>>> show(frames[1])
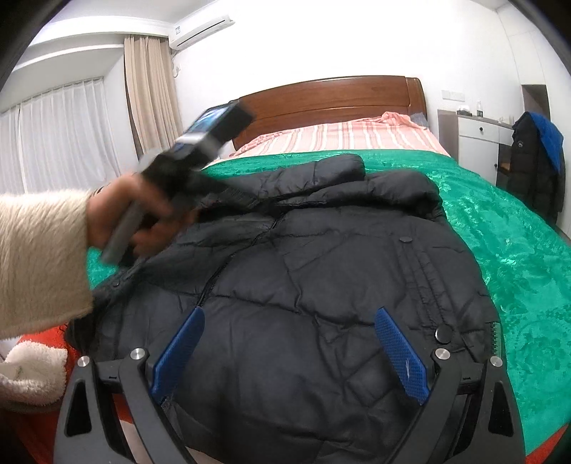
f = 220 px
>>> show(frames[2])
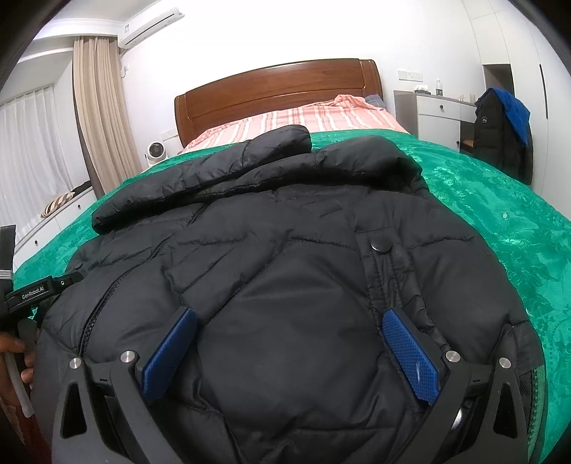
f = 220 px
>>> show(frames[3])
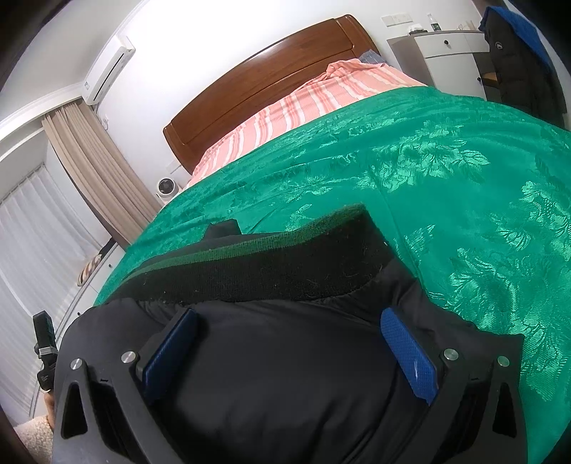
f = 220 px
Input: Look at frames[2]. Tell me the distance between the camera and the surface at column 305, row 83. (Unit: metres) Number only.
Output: 1.448
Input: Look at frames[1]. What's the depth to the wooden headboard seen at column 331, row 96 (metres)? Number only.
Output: 1.577
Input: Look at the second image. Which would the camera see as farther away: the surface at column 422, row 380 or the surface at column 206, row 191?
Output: surface at column 206, row 191
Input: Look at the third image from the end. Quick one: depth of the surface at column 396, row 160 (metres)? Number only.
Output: 0.741
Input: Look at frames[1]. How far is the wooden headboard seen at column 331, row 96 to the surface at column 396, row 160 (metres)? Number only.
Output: 1.289
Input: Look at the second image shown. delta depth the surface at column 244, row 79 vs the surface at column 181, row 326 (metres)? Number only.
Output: 1.388
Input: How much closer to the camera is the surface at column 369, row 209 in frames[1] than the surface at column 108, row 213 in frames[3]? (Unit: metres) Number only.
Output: 1.330
